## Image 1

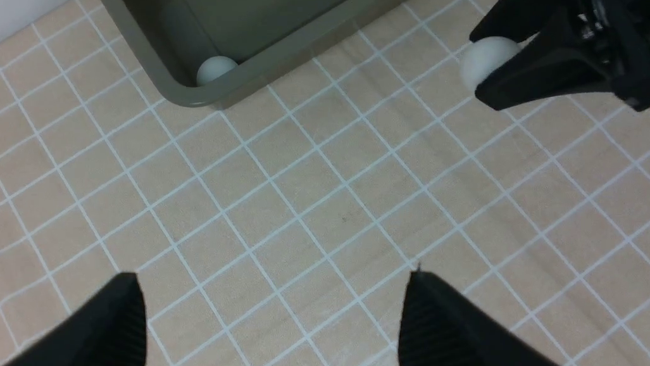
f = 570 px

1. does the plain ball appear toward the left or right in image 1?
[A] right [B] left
A
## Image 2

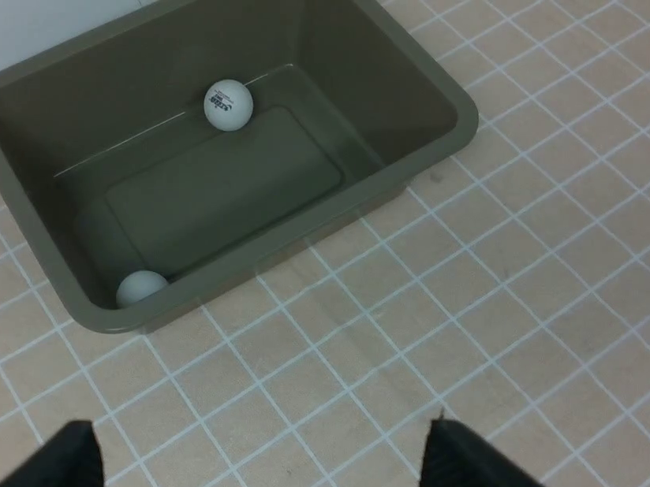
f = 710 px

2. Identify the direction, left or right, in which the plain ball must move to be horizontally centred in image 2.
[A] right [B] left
A
